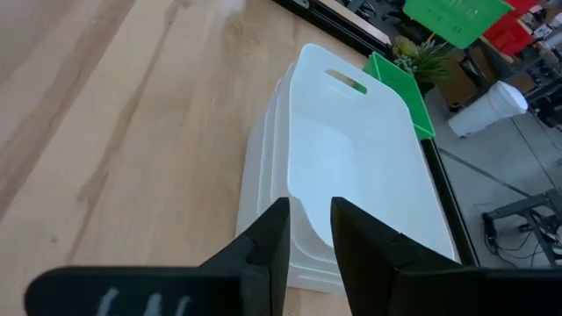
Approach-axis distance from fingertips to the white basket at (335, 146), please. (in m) 0.236
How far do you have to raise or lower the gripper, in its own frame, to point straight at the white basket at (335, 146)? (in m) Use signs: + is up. -0.050
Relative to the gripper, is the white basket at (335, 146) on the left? No.
